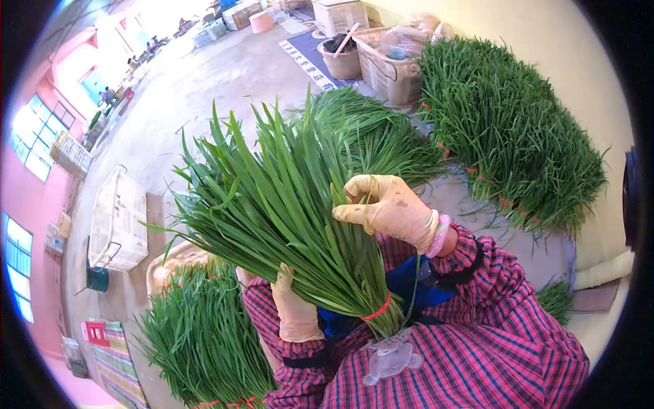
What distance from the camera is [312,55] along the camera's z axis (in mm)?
1455

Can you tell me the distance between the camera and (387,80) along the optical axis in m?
0.930

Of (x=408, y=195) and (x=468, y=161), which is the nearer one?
(x=408, y=195)

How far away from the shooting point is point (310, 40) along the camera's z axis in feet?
5.406

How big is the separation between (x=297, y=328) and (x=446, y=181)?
87.9 cm

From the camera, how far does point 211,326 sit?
46.3 cm

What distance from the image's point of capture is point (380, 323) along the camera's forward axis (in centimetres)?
32.6

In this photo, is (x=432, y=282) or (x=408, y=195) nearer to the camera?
(x=408, y=195)

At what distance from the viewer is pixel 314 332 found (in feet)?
0.982

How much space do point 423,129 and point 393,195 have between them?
916 mm

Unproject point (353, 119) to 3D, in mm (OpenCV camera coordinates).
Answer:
(147, -354, 873)

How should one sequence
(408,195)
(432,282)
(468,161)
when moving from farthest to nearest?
(468,161) → (432,282) → (408,195)

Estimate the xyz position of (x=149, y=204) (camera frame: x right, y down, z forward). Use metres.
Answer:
(-1.331, 0.038, 1.238)

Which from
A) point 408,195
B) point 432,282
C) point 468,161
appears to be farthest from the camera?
point 468,161

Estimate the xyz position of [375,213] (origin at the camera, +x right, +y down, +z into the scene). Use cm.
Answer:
(6.2, 1.6, 23.2)

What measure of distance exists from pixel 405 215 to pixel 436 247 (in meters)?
0.056

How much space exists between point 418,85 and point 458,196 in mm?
617

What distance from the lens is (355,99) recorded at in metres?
0.949

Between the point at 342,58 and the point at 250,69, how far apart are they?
0.985 m

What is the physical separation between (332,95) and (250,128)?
2.002 feet

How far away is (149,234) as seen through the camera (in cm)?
125.6

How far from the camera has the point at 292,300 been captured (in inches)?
11.33
